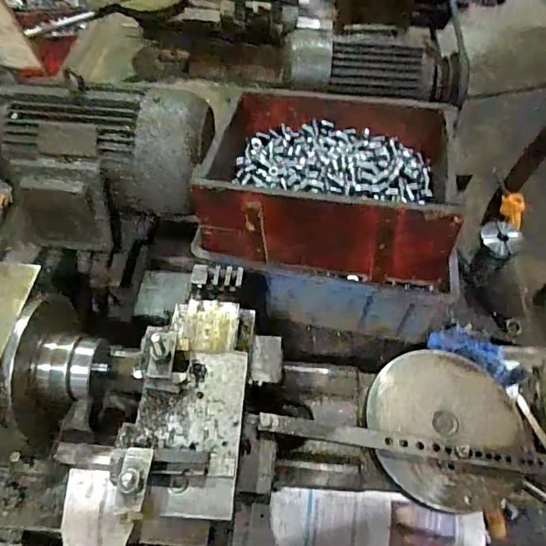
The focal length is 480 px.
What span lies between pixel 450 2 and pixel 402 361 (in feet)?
2.801

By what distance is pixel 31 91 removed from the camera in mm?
687

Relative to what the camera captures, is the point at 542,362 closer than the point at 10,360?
No

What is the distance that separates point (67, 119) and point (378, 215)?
45.0 centimetres

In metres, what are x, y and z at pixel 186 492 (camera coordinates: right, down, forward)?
(-0.085, 0.217, 0.473)

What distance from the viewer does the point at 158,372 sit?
1.670 feet

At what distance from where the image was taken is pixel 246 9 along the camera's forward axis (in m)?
1.083

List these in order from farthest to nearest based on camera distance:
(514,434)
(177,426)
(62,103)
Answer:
(62,103) > (514,434) > (177,426)

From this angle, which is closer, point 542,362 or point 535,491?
point 535,491

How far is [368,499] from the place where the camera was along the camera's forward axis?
62.1 centimetres

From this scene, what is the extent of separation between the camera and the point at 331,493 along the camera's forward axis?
0.625 m

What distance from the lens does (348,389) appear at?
63.0 cm

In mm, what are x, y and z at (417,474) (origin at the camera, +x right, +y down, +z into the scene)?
(166, 231, 550)

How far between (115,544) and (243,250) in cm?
39.0

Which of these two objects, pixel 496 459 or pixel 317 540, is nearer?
pixel 496 459

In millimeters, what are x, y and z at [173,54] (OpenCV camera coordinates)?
(-266, -584, 1278)

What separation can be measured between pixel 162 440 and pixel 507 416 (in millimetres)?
413

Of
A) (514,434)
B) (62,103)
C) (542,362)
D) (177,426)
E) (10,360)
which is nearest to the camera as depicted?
(10,360)

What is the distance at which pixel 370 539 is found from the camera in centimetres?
62.0

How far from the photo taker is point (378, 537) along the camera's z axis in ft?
2.033

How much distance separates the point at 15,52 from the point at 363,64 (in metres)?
0.624

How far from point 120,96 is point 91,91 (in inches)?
1.62

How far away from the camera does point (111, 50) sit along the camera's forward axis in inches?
48.93
